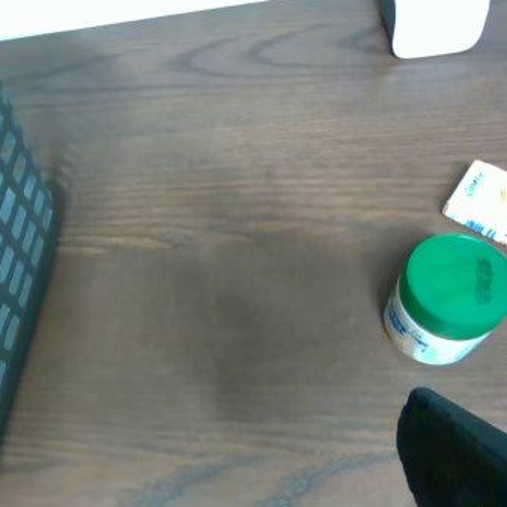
Q1. how far sideways is the green-lidded jar at pixel [452, 300] from the tool tip
(A) 16.5 cm to the left
(B) 16.5 cm to the right
A1. B

Q2. Looking down the gripper's axis, how far ahead of the tips is the green-lidded jar at pixel [452, 300]?
(A) 18.6 cm
(B) 8.9 cm
(C) 81.2 cm
(D) 38.9 cm
A2. A

